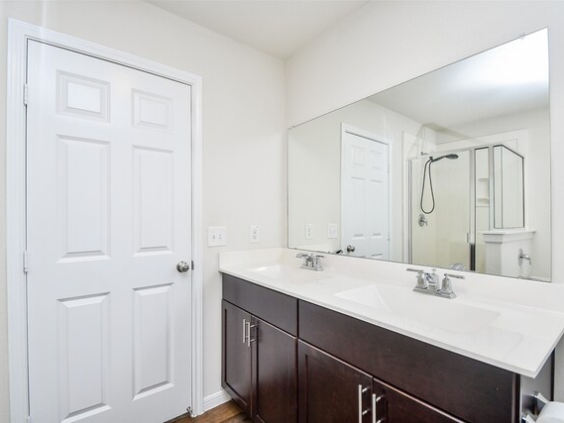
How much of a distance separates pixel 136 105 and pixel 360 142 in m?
1.29

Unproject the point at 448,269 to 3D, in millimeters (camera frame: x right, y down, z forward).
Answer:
(737, 258, 1244)

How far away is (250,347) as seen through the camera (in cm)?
157

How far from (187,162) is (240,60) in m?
0.83

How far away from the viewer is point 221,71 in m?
1.92

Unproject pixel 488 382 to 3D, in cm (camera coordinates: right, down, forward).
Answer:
(51, 42, 69)

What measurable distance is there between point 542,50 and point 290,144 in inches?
58.0

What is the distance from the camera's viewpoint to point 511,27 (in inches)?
42.4

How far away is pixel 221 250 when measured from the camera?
1.90m

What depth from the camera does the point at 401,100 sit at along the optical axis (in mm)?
1436

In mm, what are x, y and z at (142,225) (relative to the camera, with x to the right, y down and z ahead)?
(-775, 77, 1613)

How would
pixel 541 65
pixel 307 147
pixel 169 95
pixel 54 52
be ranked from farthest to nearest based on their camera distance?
pixel 307 147, pixel 169 95, pixel 54 52, pixel 541 65

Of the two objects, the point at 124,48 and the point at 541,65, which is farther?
the point at 124,48

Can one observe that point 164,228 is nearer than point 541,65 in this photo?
No

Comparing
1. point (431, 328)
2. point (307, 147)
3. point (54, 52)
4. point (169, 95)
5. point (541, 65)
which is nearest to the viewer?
point (431, 328)

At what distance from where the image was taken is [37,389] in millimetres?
1340

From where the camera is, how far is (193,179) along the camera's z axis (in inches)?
69.9

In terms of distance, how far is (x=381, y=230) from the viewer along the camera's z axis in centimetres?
156

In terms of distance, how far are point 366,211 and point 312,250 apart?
1.62ft

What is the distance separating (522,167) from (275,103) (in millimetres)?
1620

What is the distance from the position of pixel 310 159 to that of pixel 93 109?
1.30 metres

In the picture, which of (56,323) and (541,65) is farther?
(56,323)

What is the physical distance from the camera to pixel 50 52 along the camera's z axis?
4.52 feet
